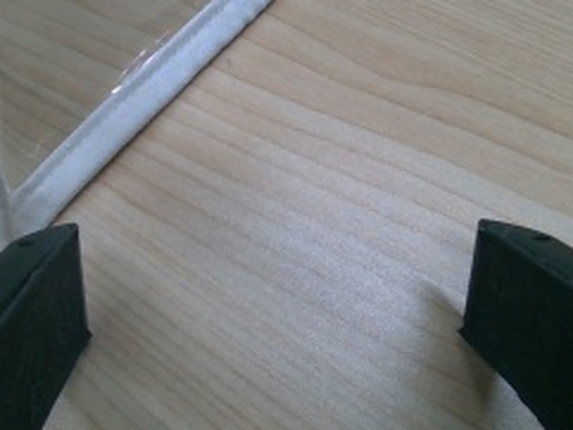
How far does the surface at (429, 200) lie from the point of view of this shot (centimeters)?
approximately 12.3 centimeters

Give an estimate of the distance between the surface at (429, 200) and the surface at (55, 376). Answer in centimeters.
approximately 8.8 centimeters

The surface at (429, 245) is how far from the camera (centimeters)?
approximately 11.8 centimeters

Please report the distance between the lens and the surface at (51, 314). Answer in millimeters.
approximately 71 millimeters

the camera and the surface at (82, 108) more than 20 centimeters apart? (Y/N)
N

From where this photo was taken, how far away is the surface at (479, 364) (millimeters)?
approximately 105 millimeters

